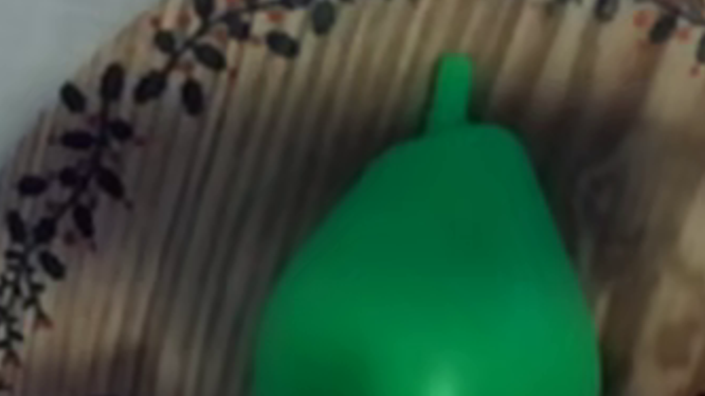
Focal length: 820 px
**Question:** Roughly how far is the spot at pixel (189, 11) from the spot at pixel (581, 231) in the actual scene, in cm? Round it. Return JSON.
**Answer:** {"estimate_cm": 11}

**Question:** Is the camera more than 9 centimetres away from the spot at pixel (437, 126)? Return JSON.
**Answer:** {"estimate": true}

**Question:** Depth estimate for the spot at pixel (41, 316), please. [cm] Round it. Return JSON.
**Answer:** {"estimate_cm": 20}

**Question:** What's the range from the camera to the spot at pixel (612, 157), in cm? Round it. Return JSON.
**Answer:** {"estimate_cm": 19}

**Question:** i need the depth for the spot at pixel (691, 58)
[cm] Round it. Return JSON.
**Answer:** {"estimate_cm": 18}

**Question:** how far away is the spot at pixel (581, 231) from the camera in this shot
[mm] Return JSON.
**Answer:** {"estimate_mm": 195}

